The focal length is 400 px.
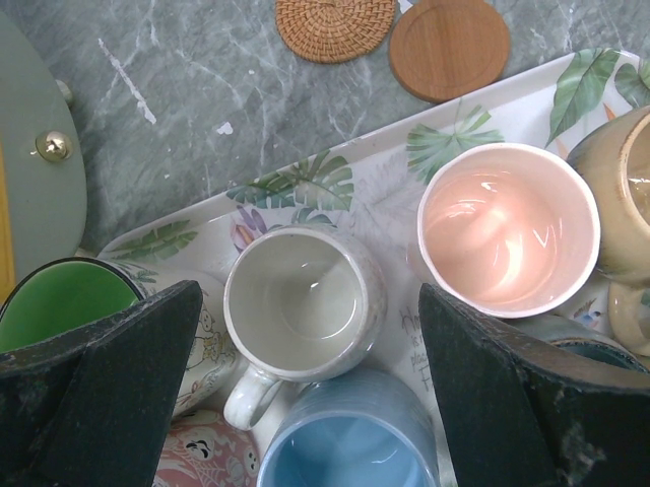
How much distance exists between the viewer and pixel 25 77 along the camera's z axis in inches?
11.20

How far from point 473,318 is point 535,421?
0.04m

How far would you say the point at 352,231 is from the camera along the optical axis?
29.6 centimetres

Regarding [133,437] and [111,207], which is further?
[111,207]

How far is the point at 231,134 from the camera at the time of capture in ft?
1.08

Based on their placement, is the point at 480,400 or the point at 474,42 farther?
the point at 474,42

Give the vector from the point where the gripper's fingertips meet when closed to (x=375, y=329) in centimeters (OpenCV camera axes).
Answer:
(2.7, 2.7, 6.8)

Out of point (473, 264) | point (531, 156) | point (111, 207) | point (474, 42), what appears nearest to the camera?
point (531, 156)

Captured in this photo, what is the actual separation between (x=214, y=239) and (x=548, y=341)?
0.24 meters

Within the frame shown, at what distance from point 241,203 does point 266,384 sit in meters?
0.15

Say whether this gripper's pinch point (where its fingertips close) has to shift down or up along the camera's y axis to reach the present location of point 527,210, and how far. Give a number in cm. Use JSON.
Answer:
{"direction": "up", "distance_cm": 4.1}

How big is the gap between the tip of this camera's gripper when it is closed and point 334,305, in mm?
139

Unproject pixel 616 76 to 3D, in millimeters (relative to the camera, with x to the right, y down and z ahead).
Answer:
(210, -122, 282)

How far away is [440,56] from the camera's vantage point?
1.002ft

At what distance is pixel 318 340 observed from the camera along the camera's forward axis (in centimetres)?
28.2

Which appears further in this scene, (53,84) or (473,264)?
(53,84)

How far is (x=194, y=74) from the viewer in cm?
34.1

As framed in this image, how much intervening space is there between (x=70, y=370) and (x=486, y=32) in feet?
1.12

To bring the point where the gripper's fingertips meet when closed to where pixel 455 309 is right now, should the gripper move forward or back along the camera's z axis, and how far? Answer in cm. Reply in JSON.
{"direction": "back", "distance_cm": 3.9}

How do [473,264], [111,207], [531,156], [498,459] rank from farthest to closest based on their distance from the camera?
1. [111,207]
2. [473,264]
3. [531,156]
4. [498,459]

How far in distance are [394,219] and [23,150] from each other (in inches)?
10.21

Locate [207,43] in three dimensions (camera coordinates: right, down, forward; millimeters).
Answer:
(-101, -177, 343)

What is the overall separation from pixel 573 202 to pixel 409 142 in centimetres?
12.9

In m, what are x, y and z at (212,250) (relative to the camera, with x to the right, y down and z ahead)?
(-0.088, 0.003, 0.313)

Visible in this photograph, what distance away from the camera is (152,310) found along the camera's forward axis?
0.366ft

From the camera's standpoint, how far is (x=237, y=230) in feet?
1.02

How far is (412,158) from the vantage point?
297 mm
